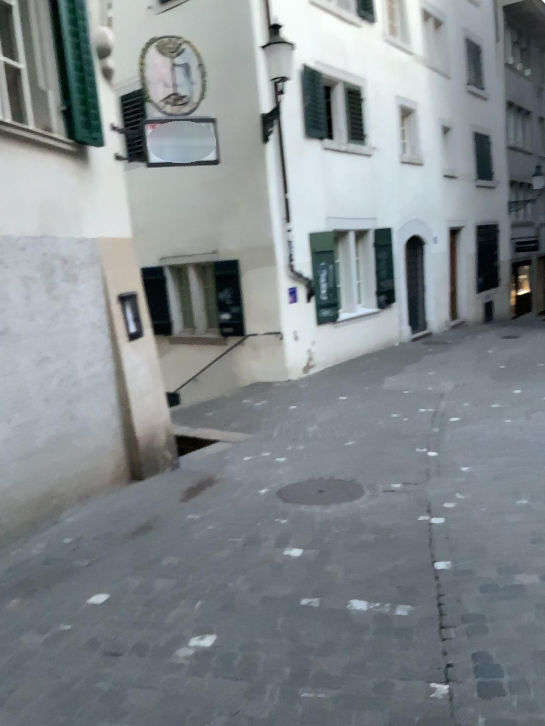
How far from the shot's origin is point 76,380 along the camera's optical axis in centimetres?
484

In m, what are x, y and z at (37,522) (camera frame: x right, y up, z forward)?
(-1.61, -1.15, 4.19)

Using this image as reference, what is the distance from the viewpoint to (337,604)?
2.95 metres

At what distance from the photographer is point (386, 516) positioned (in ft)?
13.8

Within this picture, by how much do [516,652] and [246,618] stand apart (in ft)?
3.80

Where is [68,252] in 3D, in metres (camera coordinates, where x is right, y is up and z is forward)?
(-1.60, 0.81, 4.81)

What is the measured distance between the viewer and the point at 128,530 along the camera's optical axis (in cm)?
411

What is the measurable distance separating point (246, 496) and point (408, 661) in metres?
2.46

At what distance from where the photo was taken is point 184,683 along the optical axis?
2.32 m

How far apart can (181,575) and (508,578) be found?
1718mm

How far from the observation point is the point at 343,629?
2701 mm

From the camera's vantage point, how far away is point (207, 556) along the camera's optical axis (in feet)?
11.8

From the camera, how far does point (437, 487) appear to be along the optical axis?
4723mm

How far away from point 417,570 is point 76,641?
1769mm

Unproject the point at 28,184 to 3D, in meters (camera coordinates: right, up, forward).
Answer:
(-1.70, 1.20, 4.28)

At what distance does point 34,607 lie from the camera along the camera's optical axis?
119 inches
